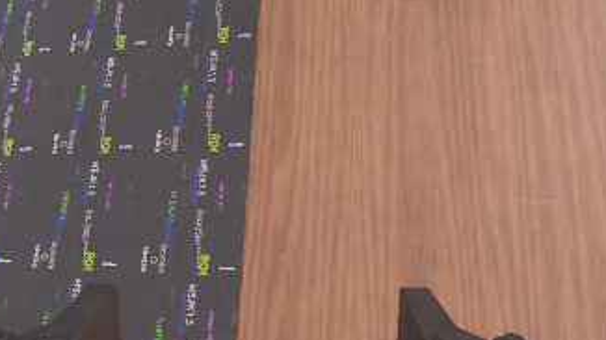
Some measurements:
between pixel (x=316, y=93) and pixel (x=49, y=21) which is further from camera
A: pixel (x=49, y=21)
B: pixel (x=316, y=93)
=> A
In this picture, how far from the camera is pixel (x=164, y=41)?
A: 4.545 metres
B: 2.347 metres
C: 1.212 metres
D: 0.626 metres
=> C
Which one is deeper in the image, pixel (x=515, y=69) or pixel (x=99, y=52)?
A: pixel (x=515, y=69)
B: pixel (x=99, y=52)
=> B
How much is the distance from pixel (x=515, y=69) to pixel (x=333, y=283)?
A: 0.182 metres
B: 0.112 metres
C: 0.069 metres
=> A
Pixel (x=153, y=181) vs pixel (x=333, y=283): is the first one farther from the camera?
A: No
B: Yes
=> B
